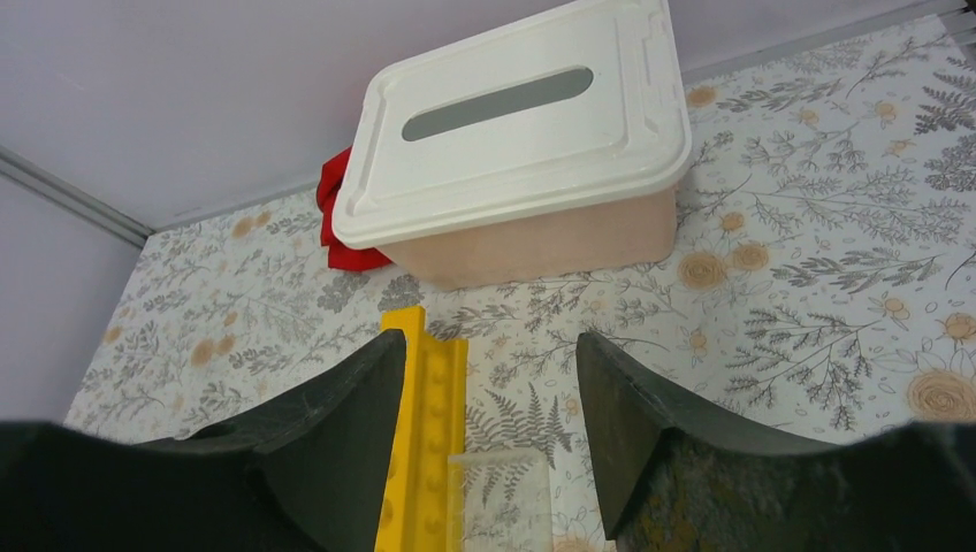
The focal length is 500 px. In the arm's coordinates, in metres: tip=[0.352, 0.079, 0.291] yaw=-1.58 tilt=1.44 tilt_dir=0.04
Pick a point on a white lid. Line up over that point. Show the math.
White lid: pixel (594, 148)
Spot straight below the gripper: (644, 489)
Offset right in the image: about 0.023 m (measured in the arm's xy plane; from this camera angle, the point appears left of the landing spot)
Offset up in the image: about 0.196 m
Image right, in the arm's axes = (cos(yaw), sin(yaw)) = (cos(-1.58), sin(-1.58)) = (-0.009, -1.000)
Image up, in the arm's axes = (-sin(yaw), cos(yaw)) = (1.000, -0.009)
Move = offset right * image right + offset up * image up = 0.023 * (-0.009, -1.000) + 0.196 * (1.000, -0.009) = (0.196, -0.025) m
New position = tip + move = (0.352, 0.079) + (0.196, -0.025) = (0.548, 0.054) m
Distance to move = sqrt(0.196^2 + (-0.025)^2) = 0.198 m
Lined up to begin with (within 0.02 m)? 0.198 >= 0.02, so no
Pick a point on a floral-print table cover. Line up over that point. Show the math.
Floral-print table cover: pixel (801, 315)
Spot straight below the gripper: (644, 489)
Offset right in the image: about 0.141 m
Offset up in the image: about 0.117 m
Image right, in the arm's axes = (cos(yaw), sin(yaw)) = (cos(-1.58), sin(-1.58)) = (-0.009, -1.000)
Image up, in the arm's axes = (-sin(yaw), cos(yaw)) = (1.000, -0.009)
Move = offset right * image right + offset up * image up = 0.141 * (-0.009, -1.000) + 0.117 * (1.000, -0.009) = (0.116, -0.142) m
New position = tip + move = (0.352, 0.079) + (0.116, -0.142) = (0.468, -0.063) m
Distance to move = sqrt(0.116^2 + (-0.142)^2) = 0.183 m
Lined up to begin with (within 0.02 m)? 0.183 >= 0.02, so no
